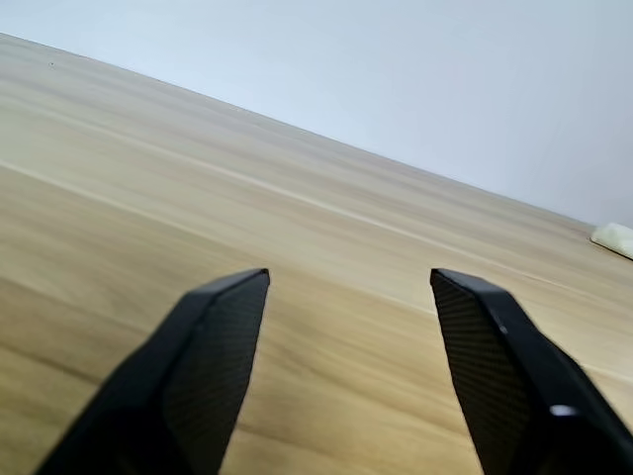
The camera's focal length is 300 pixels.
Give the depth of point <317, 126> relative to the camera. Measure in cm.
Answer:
It's roughly 54.1 cm from the lens.
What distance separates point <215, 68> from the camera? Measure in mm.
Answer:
504 mm or so.
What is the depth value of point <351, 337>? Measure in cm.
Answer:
16.1 cm or so.
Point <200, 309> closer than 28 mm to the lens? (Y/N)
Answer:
N.
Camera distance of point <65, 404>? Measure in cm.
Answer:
The depth is 11.3 cm.
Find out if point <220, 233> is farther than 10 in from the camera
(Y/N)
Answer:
N.
